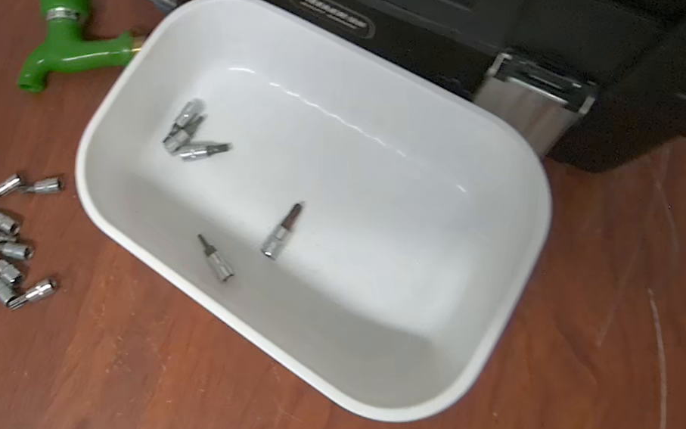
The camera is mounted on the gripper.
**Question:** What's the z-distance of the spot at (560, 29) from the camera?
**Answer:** Around 25.2 centimeters.

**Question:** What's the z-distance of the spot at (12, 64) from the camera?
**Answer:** Around 35.1 centimeters.

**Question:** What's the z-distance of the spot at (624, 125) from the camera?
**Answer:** Around 29.5 centimeters.

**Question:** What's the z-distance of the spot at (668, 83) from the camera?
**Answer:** Around 24.8 centimeters.

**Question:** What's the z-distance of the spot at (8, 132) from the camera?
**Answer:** Around 33.8 centimeters.

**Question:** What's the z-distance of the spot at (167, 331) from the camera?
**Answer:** Around 31.6 centimeters.

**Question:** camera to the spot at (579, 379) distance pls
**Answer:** 33.2 centimeters from the camera.

